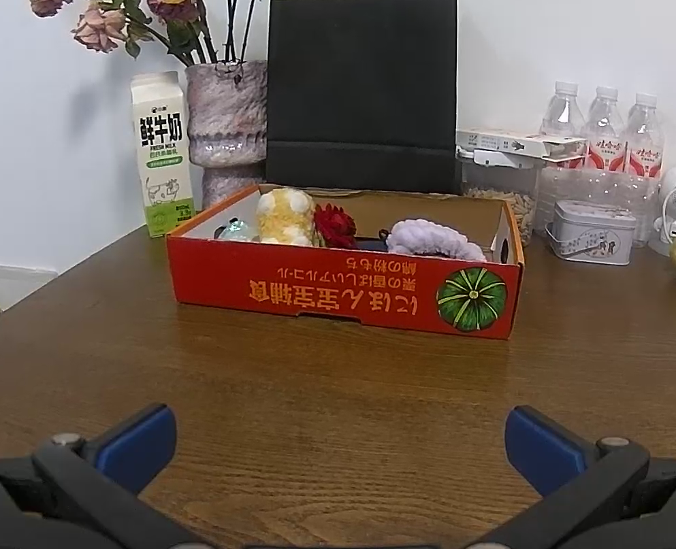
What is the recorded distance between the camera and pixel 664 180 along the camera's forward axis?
603 millimetres

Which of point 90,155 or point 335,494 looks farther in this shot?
point 90,155

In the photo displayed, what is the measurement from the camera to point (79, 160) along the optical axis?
2.846 ft

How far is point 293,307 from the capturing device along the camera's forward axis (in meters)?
0.453

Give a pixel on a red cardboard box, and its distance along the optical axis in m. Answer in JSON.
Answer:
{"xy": [342, 292], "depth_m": 0.434}

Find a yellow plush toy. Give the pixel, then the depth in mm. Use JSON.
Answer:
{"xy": [284, 218], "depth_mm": 482}

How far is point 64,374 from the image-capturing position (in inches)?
14.48

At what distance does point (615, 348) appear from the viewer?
39.6 cm

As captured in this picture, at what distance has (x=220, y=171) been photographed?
68.5cm

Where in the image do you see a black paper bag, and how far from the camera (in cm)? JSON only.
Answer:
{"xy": [362, 92], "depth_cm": 60.7}

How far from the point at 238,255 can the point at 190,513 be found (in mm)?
246

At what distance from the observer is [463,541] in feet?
0.743

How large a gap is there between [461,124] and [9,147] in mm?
907

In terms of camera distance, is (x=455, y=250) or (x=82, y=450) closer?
(x=82, y=450)

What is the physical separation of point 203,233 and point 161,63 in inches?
16.78

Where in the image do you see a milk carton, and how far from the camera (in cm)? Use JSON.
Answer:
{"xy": [161, 153], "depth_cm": 65.1}

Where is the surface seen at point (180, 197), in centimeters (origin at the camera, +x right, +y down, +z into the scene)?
(-22.2, -10.9, 68.4)

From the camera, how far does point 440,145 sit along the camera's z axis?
0.600 metres

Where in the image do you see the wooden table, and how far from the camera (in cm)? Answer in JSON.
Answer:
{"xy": [342, 377], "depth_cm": 37.0}

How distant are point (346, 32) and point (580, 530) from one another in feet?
2.058

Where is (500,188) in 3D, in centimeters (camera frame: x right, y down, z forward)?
(20.7, -11.1, 61.8)

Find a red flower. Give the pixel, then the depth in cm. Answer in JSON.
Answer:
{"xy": [336, 224], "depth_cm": 49.3}

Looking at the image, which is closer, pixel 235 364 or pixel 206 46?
pixel 235 364
